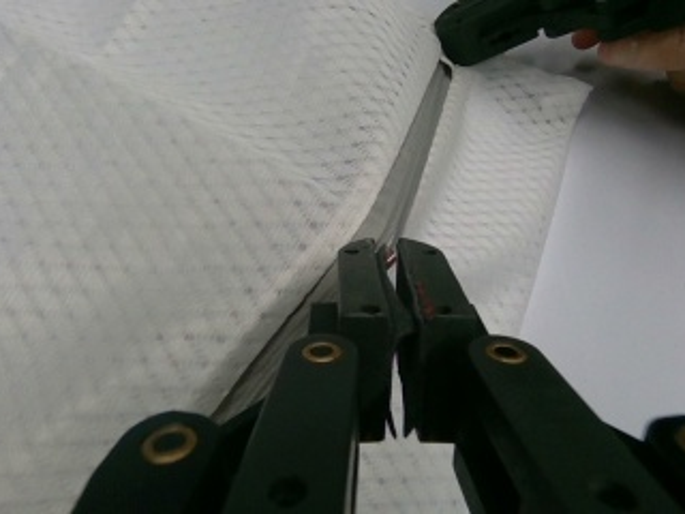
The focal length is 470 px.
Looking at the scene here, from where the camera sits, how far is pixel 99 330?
0.459ft

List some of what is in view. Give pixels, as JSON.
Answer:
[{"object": "band", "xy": [412, 161]}]

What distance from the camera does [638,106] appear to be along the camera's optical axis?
9.68 inches

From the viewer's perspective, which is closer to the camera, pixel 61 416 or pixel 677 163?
pixel 61 416

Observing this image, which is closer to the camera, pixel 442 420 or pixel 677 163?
pixel 442 420

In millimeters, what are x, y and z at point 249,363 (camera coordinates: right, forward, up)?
(-28, 137, -31)

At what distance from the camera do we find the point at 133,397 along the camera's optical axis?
0.132 meters

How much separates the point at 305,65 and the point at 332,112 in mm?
27

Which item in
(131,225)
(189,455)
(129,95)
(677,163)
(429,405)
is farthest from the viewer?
(677,163)

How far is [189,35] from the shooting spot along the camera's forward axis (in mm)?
198

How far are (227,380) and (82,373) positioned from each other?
1.71 inches

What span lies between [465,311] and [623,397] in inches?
5.13

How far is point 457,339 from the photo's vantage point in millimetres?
77

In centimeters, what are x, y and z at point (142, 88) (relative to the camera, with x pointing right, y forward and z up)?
(-7.8, 18.0, 6.6)

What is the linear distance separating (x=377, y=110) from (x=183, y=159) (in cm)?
7.9

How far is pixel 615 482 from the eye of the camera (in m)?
0.046

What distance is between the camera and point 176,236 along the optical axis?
157 mm

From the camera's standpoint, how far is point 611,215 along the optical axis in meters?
0.208
